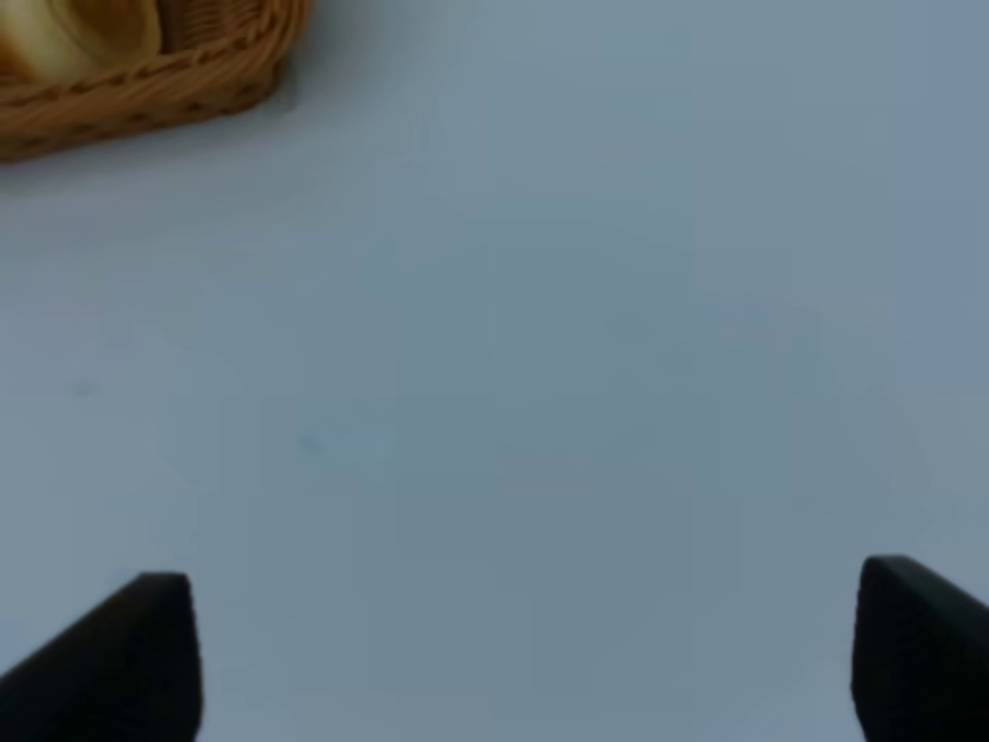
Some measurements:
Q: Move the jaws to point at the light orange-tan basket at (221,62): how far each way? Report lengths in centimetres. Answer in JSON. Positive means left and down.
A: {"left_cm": 10.1, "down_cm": -4.3}
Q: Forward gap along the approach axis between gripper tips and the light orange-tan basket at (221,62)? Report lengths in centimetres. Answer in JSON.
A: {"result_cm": 29.0}
